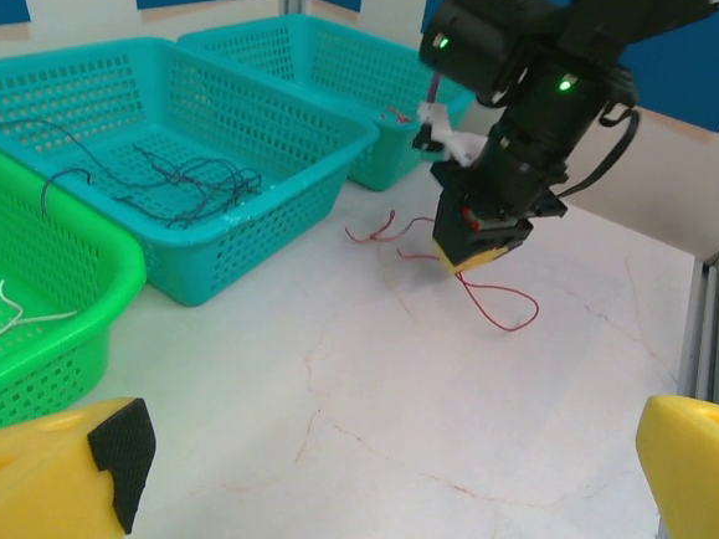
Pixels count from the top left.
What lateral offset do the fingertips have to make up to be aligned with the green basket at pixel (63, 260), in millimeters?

left 230

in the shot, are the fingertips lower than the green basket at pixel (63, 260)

yes

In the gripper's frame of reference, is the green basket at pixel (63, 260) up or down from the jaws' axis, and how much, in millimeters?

down 88

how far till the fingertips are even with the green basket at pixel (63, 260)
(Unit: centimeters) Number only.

23.0

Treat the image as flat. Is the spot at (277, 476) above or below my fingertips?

below

